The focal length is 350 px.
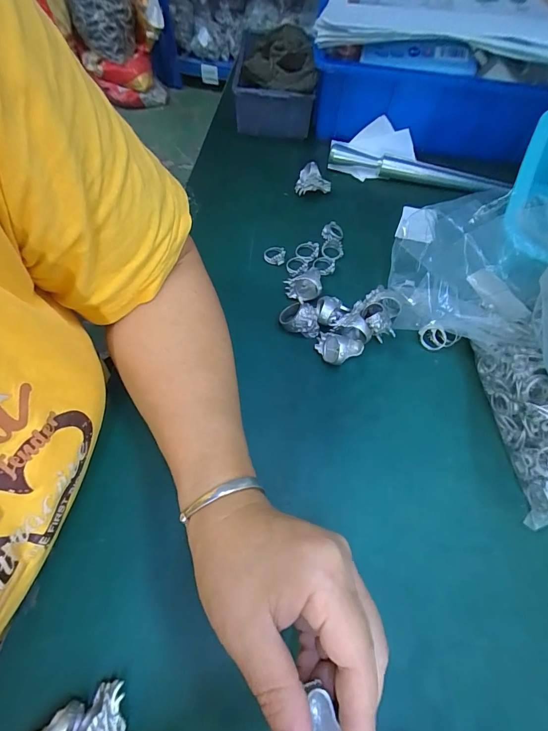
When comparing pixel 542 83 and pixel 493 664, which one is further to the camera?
pixel 542 83

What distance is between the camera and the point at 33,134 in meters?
0.14

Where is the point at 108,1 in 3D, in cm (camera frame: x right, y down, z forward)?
(-87.5, -191.9, 186.6)

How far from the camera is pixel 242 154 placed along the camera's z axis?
46.8 cm

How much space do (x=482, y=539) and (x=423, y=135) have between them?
0.43m

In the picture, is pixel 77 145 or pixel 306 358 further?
pixel 306 358

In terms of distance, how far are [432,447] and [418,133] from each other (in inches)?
14.56

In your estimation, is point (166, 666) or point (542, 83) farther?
point (542, 83)

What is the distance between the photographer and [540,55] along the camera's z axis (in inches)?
12.44

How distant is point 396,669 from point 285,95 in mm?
543

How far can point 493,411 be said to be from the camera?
0.29 metres

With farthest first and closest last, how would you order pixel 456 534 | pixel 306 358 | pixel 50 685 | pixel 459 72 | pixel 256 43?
1. pixel 256 43
2. pixel 459 72
3. pixel 306 358
4. pixel 456 534
5. pixel 50 685

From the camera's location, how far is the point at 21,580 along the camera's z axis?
0.20m

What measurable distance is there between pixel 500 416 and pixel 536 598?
124 mm

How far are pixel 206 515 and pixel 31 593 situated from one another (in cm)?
13.9

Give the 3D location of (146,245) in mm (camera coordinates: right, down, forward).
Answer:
(-75, -70, 207)

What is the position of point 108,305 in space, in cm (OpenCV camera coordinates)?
(-10.2, -3.7, 21.7)

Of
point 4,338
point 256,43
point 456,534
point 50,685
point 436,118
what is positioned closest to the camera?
point 4,338

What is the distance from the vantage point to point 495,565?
244mm

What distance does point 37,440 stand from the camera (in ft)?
0.60

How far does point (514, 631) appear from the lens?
228 millimetres

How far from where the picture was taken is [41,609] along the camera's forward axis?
0.726 feet

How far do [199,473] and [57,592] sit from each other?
13.1 cm
